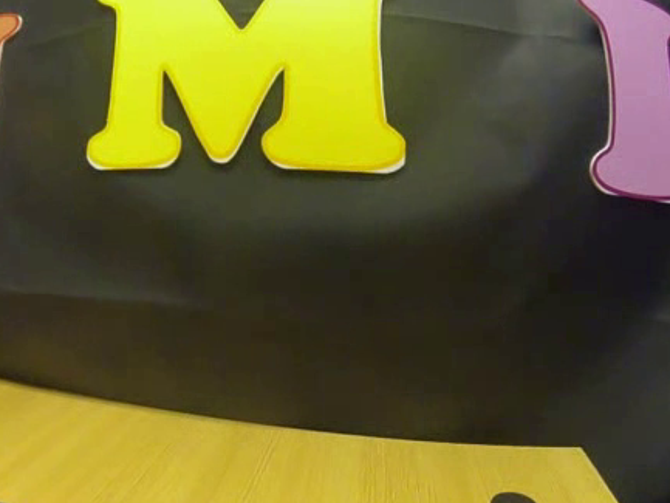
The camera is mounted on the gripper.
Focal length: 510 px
Is the spot at (x=191, y=475) less than 20 centimeters from the camera? -> No
Find the depth of the spot at (x=268, y=472). -> 49.9 centimeters
I'd like the distance from the camera to the spot at (x=608, y=135). -> 49.6 centimeters
Estimate the real-world distance between the spot at (x=285, y=344) and the spot at (x=266, y=294). -> 7.2 centimeters
How far back from the lens is the spot at (x=263, y=13)? -> 49.7 centimeters
For this image, is the spot at (x=531, y=285) less than 100 centimeters away from the camera? -> Yes
